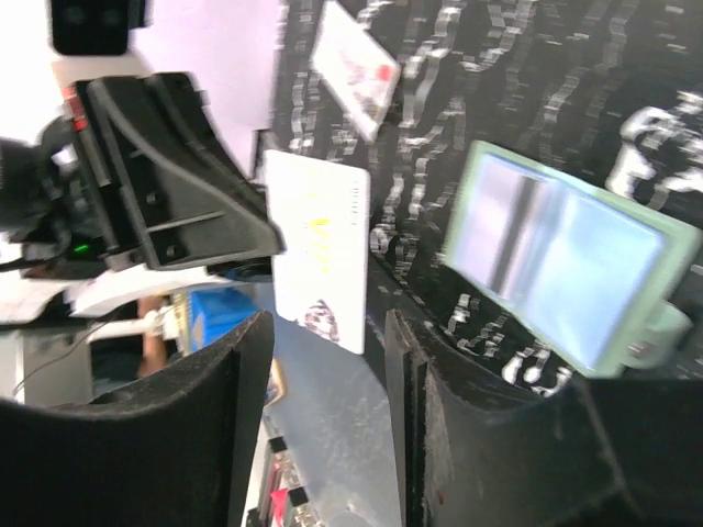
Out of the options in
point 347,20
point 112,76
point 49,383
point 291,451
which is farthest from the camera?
point 49,383

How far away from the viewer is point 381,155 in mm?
441

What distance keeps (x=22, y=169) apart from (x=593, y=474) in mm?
303

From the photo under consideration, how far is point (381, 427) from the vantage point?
495 mm

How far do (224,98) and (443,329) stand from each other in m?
0.53

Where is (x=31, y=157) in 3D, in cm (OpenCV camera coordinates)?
(-18.6, -6.4, 24.8)

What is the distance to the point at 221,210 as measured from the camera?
0.21 metres

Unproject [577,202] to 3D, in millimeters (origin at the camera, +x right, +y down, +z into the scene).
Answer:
(132, -38, 252)

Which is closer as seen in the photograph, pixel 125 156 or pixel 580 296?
pixel 125 156

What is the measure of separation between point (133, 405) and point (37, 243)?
304mm

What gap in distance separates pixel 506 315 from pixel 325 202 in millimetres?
201

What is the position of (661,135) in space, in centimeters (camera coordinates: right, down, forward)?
(15.8, -6.8, 21.9)

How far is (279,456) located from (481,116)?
2.400 ft

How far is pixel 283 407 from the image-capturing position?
0.80 metres

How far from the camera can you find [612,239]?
0.24 meters

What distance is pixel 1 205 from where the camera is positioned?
239 mm

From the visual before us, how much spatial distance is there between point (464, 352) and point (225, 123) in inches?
22.04

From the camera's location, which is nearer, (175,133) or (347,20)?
(175,133)

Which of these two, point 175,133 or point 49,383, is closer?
point 175,133

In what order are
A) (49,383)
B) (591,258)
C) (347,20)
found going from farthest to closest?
(49,383), (347,20), (591,258)

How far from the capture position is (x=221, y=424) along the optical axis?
9.2cm

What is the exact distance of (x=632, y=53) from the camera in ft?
0.74

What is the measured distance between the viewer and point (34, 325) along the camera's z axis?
49.1cm
